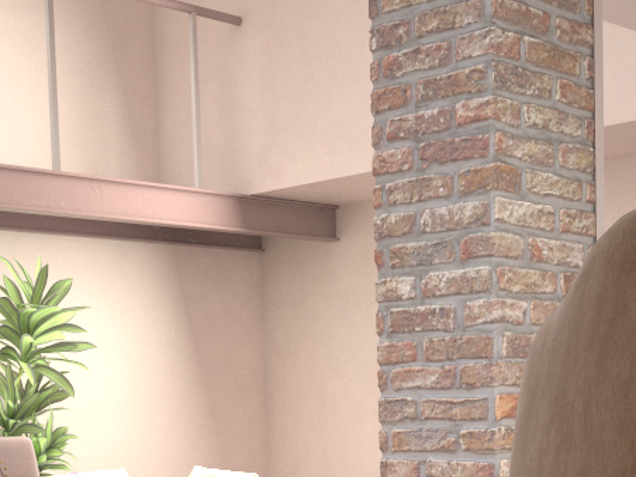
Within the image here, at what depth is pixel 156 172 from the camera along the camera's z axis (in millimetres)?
7989

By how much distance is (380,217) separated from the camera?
3.31 metres

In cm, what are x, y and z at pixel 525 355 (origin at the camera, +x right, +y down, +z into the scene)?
(50, 28, 308)

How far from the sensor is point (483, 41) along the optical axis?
310cm

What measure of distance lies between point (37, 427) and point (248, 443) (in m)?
2.10

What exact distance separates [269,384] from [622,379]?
7.52 m

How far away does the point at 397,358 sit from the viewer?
10.6ft

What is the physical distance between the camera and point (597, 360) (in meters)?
0.81

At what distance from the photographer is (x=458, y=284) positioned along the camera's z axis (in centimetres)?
310

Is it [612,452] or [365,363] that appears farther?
[365,363]

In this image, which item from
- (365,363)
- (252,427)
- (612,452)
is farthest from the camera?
(252,427)

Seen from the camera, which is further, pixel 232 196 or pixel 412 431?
pixel 232 196

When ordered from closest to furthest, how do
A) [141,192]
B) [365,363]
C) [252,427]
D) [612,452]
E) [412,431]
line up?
[612,452] → [412,431] → [141,192] → [365,363] → [252,427]

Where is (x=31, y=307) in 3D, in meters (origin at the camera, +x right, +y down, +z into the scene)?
(-1.41, 0.35, 6.48)

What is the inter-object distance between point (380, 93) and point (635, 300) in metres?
2.60

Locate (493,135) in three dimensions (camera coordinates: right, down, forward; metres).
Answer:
(0.41, -0.23, 3.08)

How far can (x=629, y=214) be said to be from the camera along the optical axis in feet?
2.90

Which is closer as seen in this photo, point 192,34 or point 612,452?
point 612,452

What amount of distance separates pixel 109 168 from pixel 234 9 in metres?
1.16

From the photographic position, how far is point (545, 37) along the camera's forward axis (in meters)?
3.25

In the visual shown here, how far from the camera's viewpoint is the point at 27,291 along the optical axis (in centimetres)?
650

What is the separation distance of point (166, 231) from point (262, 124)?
982mm

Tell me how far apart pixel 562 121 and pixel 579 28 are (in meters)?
0.25
